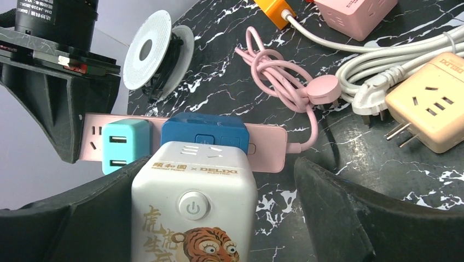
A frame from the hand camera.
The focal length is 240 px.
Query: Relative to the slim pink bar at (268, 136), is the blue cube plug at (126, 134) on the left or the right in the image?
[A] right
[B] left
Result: B
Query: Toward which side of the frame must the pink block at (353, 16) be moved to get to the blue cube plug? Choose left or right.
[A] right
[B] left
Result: B
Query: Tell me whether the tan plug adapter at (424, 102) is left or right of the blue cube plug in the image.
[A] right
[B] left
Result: A
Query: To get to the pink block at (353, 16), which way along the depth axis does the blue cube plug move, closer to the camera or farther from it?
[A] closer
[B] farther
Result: B
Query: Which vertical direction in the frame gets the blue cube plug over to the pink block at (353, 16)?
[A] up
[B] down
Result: A
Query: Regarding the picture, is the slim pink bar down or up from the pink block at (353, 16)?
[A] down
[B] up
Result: A
